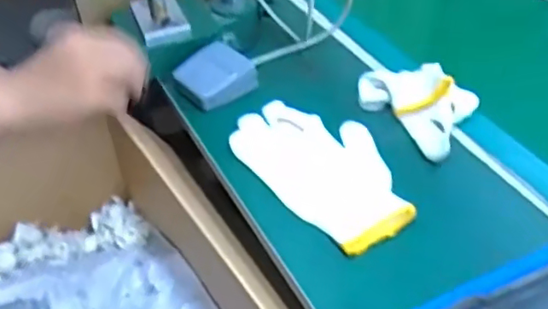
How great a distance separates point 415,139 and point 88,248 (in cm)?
43.3

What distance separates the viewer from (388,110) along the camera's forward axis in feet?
2.23

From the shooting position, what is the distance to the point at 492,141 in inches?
25.61

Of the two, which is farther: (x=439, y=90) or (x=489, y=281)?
(x=439, y=90)

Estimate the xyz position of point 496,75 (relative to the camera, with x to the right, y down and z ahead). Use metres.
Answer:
(0.374, -0.133, 0.978)

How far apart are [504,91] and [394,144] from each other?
449 mm

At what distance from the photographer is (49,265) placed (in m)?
0.73

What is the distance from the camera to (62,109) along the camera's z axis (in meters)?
0.61

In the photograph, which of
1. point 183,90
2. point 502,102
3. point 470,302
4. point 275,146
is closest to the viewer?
point 470,302

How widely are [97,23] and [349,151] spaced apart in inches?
15.94

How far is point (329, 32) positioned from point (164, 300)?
40.9 cm

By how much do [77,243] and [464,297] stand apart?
0.50 meters

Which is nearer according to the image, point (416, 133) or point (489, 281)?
point (489, 281)

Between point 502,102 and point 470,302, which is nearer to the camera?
point 470,302

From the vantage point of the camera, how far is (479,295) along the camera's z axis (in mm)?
469

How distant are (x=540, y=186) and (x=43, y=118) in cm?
51.7

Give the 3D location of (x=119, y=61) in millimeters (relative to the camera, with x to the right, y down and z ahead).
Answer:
(-163, -98, 613)

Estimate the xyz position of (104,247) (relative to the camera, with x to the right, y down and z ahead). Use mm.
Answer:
(-221, 121, 757)

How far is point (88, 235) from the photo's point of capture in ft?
2.52

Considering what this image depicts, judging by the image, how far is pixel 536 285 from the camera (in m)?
0.48

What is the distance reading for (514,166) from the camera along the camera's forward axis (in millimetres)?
624

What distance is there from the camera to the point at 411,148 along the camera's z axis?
627mm

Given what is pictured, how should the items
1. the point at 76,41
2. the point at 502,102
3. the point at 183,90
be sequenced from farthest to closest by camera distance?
the point at 502,102, the point at 183,90, the point at 76,41
